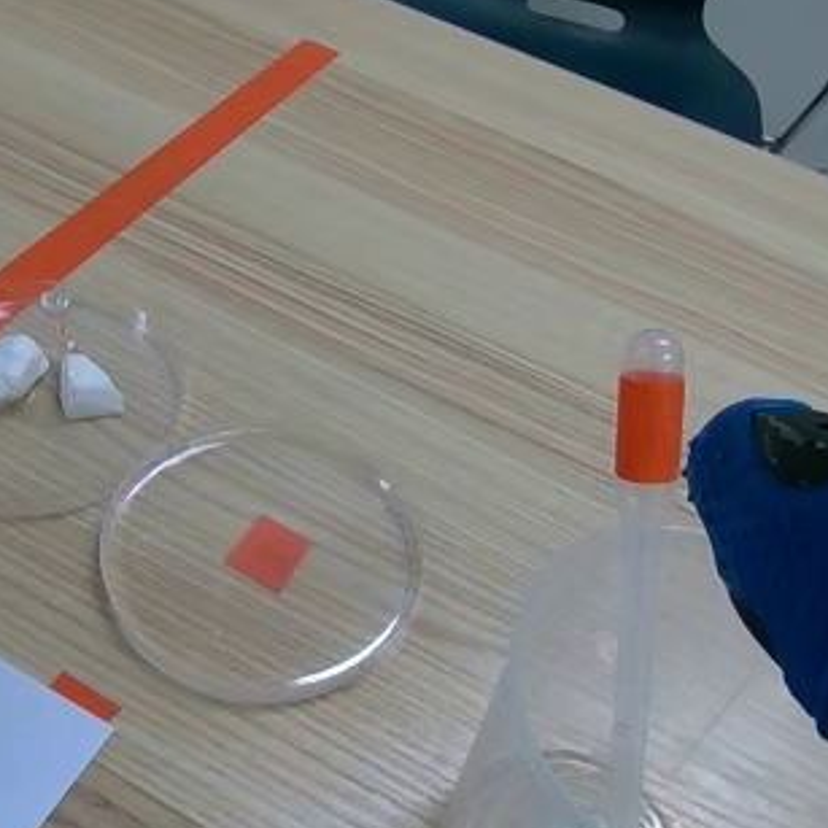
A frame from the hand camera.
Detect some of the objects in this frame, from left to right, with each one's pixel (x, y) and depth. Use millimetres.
- white stone: [87, 389]; 329 mm
- clear petri dish: [244, 567]; 308 mm

